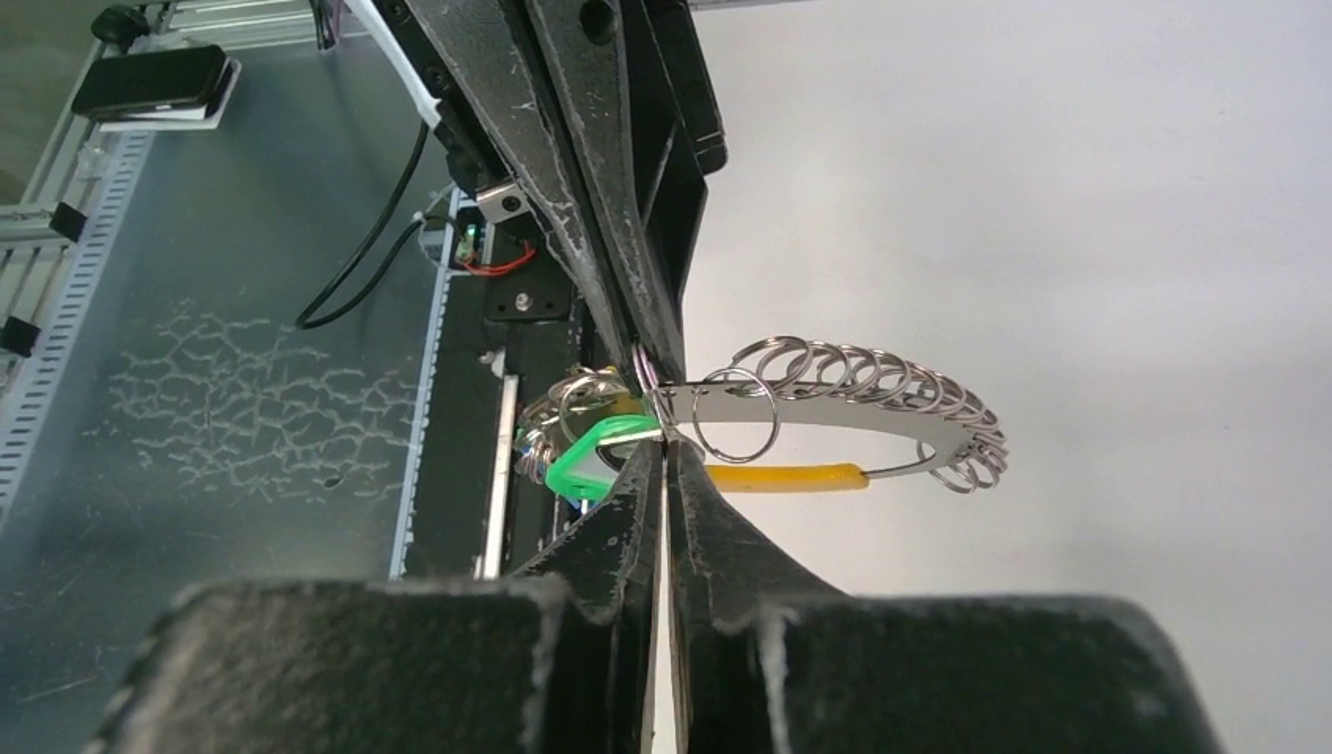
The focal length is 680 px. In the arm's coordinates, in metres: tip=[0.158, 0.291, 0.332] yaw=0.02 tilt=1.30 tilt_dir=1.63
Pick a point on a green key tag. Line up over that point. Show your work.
Green key tag: at (580, 475)
Where the gripper would land: (742, 593)
Gap right in the picture ≈ -0.028 m
Gap up in the picture ≈ 0.006 m
Picture right, in the arm's axes = (cos(yaw), sin(yaw)) = (cos(0.02), sin(0.02)) = (1.000, 0.020)
Picture up, in the arm's axes = (-sin(yaw), cos(yaw)) = (-0.020, 1.000)
Move = gap right · picture right + gap up · picture up = -0.028 · (1.000, 0.020) + 0.006 · (-0.020, 1.000) = (-0.028, 0.005) m
Target = tip + move = (0.158, 0.291) + (-0.028, 0.005) = (0.130, 0.296) m
Length of the move = √((-0.028)² + 0.005²) = 0.028 m
Lined up before the move (within 0.02 m)? 0.028 ≥ 0.02, so no
